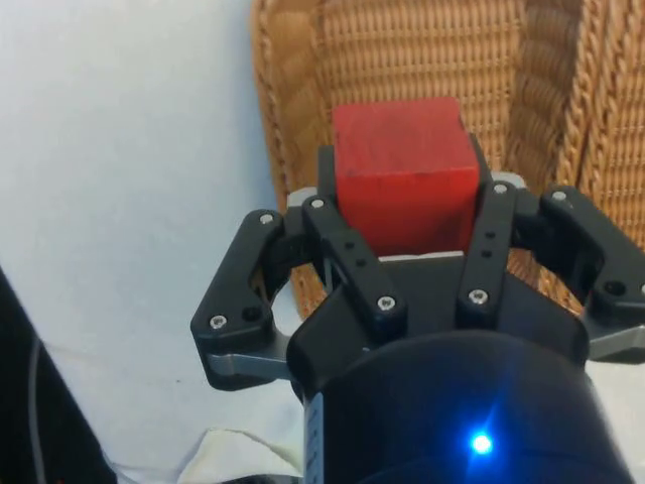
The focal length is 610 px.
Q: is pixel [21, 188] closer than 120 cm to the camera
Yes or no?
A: Yes.
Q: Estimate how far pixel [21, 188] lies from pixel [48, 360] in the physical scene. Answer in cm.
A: 21.6 cm.
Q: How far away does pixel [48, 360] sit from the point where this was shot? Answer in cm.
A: 63.2 cm.
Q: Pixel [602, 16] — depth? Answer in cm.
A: 33.9 cm.
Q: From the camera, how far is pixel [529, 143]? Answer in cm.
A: 42.4 cm.
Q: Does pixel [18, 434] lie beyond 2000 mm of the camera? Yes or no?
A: No.
